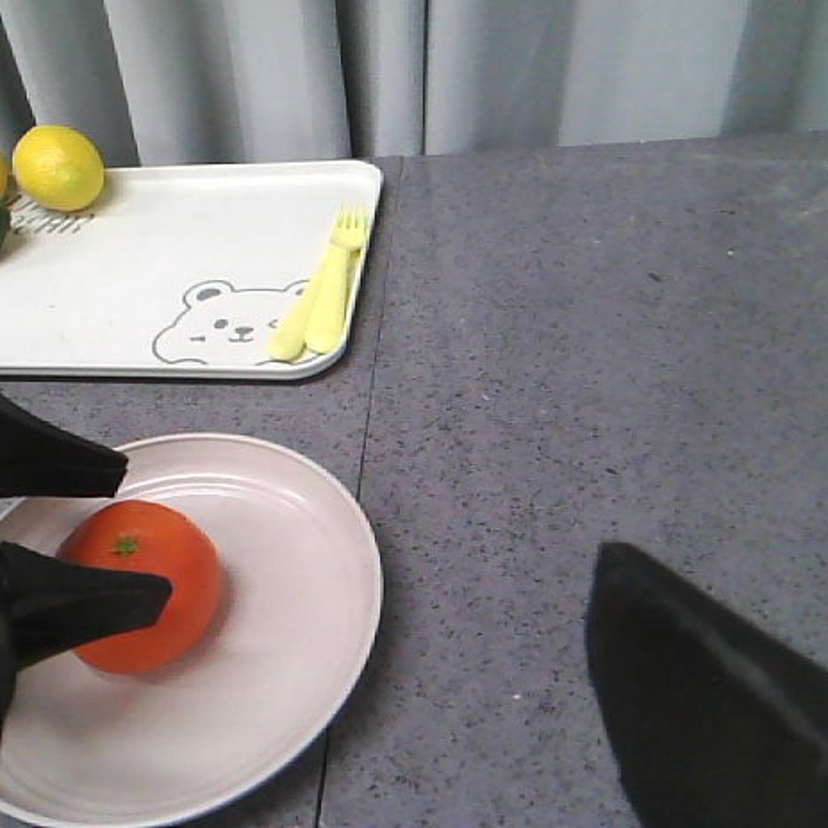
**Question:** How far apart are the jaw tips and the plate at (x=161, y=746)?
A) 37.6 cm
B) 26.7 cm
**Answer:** B)

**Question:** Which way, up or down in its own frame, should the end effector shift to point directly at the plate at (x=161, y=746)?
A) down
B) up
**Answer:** A)

